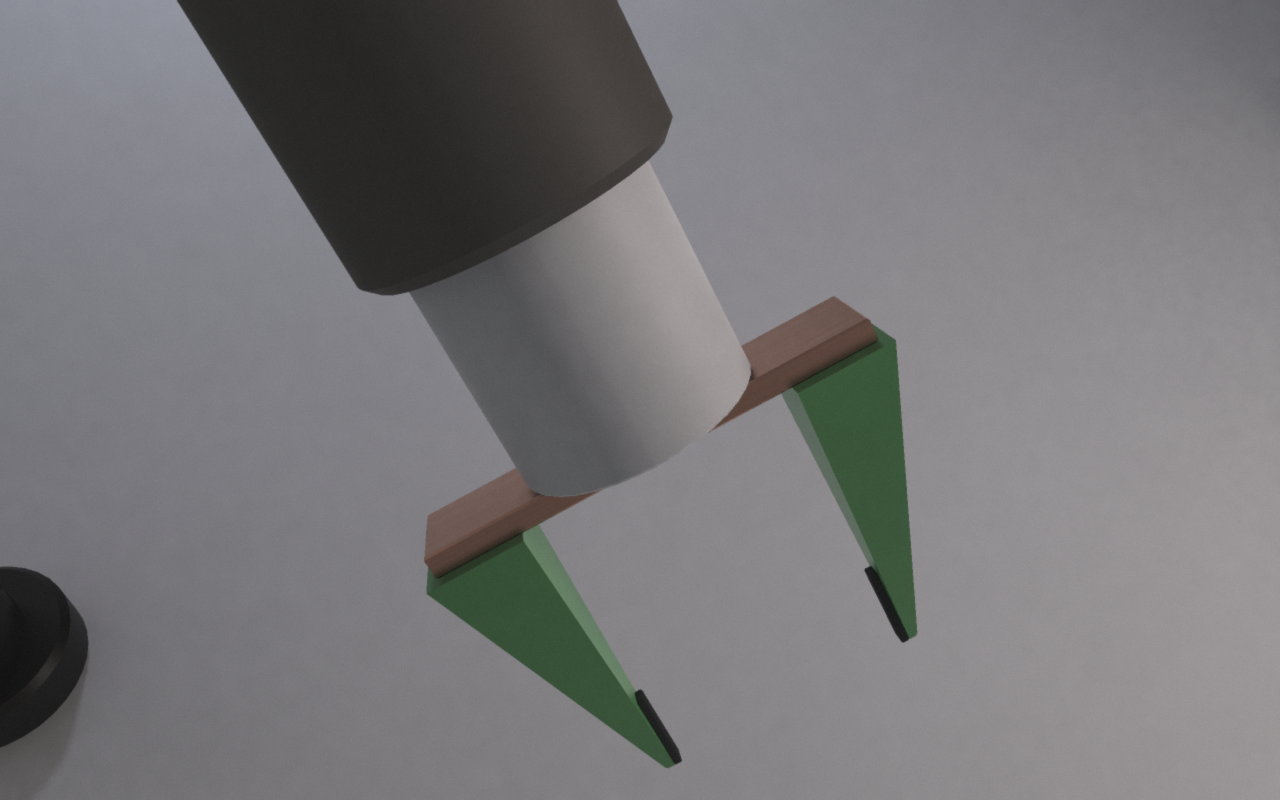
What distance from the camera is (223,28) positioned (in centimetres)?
18.6

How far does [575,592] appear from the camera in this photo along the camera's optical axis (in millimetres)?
263

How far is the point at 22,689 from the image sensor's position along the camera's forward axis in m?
0.59

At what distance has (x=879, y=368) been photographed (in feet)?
0.77

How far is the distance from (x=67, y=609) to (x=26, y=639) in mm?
26

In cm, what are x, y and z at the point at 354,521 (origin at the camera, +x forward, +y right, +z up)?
(70.3, -18.6, -7.9)

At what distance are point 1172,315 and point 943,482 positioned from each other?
25.8cm

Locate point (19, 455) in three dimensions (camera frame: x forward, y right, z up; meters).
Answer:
(0.735, -0.422, -0.038)

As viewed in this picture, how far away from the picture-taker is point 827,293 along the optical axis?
0.84 metres

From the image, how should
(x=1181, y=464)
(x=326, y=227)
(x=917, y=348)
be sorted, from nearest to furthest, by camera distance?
(x=326, y=227)
(x=1181, y=464)
(x=917, y=348)

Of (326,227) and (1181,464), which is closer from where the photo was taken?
(326,227)

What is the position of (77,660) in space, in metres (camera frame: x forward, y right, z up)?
(0.625, -0.325, -0.151)

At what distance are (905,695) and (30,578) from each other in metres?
0.52

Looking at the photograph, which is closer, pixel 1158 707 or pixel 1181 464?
pixel 1158 707

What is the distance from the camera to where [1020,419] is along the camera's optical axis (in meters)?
0.76

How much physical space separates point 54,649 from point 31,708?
3.3cm

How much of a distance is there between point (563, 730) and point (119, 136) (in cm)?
69.0

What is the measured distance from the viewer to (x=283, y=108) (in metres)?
0.19

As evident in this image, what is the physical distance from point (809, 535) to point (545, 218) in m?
0.54

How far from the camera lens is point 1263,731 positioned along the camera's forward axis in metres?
0.62

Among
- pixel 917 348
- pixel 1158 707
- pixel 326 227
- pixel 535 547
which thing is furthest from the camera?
pixel 917 348

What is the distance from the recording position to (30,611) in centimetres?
62.1

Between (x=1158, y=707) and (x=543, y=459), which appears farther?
(x=1158, y=707)
